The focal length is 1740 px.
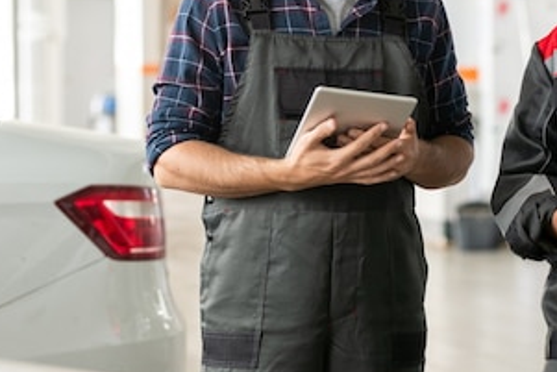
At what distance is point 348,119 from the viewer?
3.11 meters

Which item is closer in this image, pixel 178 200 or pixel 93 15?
pixel 178 200

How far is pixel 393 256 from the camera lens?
3.30 metres

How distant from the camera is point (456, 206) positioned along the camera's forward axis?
545 inches

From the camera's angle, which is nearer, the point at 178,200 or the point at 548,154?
the point at 548,154

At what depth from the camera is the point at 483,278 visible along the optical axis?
1146 cm

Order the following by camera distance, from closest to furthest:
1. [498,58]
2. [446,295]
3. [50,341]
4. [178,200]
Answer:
[50,341], [446,295], [498,58], [178,200]

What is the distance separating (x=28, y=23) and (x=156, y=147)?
22.8 metres

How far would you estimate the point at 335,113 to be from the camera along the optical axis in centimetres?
309

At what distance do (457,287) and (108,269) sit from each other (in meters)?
6.73

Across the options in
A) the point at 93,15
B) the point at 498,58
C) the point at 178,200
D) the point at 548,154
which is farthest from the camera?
the point at 93,15

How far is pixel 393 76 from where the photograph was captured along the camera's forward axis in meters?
3.35

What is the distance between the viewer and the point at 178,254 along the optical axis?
42.2ft

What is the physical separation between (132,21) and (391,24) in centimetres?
2098

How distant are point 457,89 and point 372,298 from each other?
55cm

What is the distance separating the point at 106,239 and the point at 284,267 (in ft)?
4.20

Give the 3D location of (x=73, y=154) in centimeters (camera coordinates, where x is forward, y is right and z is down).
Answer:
(444, -52, -8)

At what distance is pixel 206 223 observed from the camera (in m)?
3.34

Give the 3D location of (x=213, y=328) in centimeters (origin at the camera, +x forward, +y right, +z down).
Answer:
(331, -12, 27)

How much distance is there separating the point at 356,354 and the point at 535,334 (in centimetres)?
587

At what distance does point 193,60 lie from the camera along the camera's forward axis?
3.32 metres

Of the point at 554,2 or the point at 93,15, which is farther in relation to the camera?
the point at 93,15

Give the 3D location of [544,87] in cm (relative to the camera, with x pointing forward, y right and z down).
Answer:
(316, 49, -18)
